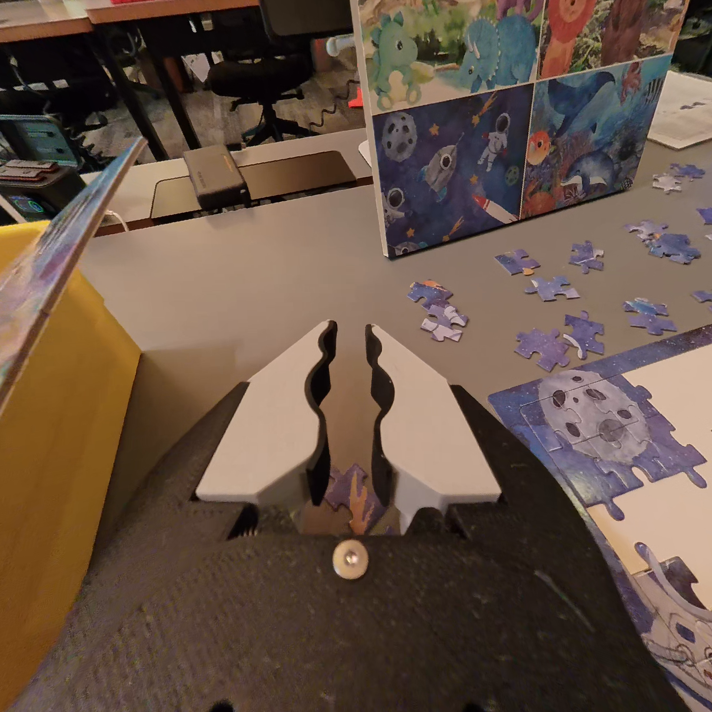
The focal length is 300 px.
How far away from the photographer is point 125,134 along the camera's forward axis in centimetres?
241.1

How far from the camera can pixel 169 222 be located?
14.31 inches

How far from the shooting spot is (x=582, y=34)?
245mm

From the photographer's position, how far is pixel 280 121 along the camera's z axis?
6.165 feet

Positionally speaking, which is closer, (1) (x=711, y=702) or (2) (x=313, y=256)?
(1) (x=711, y=702)

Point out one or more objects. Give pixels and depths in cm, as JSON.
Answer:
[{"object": "glossy sheet", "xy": [69, 246], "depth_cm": 8.1}, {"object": "partly assembled puzzle", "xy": [601, 435], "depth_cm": 18.5}, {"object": "upright picture board", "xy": [481, 154], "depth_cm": 26.7}, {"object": "grey table", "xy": [250, 277], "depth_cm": 28.6}, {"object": "yellow box", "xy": [58, 424], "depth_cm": 14.7}]

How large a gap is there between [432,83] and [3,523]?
1.159ft

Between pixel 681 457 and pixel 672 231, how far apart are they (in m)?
0.251

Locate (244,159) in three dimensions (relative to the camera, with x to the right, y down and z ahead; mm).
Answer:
(-163, -288, 437)

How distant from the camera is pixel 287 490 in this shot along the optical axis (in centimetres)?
6.6

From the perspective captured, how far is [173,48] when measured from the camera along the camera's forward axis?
1.149 m

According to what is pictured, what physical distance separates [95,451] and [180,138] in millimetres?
3012

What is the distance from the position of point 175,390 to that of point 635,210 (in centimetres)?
47.5

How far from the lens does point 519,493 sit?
0.064 meters

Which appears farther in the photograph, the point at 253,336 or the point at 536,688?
the point at 253,336

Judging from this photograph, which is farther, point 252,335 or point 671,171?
point 671,171

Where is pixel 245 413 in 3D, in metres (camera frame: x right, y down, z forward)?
(-0.031, 0.016, 0.084)

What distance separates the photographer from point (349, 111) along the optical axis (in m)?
2.469
